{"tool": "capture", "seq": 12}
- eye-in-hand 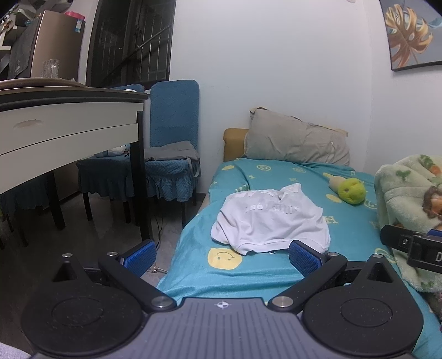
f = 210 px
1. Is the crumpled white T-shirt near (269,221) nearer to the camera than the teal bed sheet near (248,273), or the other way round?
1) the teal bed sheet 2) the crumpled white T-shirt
1
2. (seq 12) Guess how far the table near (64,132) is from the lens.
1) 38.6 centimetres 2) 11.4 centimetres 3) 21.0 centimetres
1
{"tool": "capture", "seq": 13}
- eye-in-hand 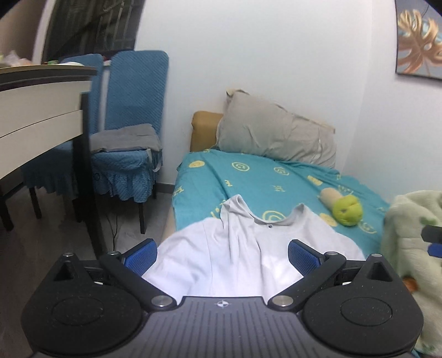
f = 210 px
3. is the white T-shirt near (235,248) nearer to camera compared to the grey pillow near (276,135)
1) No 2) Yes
2
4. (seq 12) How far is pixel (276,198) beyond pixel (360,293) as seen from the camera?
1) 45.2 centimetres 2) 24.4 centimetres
1
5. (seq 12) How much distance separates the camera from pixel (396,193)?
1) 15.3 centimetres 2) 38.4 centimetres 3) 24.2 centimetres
2
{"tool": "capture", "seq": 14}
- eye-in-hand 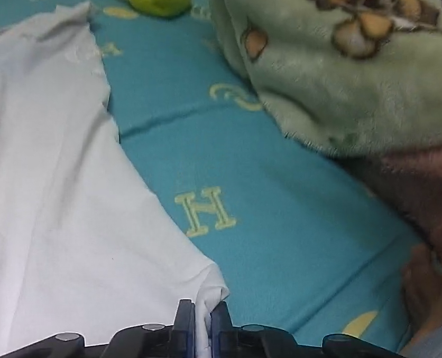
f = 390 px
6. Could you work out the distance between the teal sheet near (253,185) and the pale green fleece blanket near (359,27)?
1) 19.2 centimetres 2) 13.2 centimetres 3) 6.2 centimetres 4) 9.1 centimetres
1
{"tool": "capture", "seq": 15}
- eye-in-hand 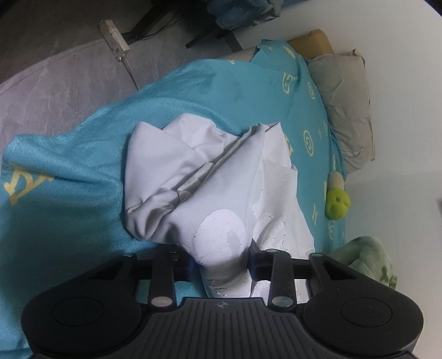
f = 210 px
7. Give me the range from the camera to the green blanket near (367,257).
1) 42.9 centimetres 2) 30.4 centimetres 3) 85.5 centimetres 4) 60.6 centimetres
1
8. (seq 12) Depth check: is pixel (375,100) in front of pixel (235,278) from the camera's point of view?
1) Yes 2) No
2
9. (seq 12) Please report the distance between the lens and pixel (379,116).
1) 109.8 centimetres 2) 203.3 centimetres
1
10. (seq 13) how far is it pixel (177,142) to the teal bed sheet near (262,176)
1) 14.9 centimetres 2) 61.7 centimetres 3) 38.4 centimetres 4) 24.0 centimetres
2
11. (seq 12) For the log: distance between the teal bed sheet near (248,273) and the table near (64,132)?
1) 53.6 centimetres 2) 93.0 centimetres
1
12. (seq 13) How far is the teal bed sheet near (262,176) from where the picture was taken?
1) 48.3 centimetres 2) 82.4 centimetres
2
